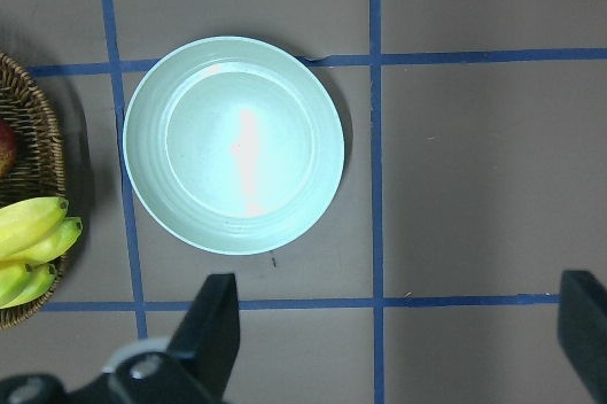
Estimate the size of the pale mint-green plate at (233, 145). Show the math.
Actual span ≈ 19.6 cm
Opposite edges: (154, 67), (311, 224)
Span in the image = √((311 − 154)² + (224 − 67)²) = 222 px
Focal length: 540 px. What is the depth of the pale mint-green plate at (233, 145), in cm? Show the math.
Distance from the camera = focal length × actual span ÷ span in the image = 540 × 19.6 ÷ 222 = 47.7 cm
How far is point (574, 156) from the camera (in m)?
0.499
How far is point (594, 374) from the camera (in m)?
0.122
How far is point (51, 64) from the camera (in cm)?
48.9
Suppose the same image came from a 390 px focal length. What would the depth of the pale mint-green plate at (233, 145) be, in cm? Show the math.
Distance from the camera = focal length × actual span ÷ span in the image = 390 × 19.6 ÷ 222 = 34.4 cm
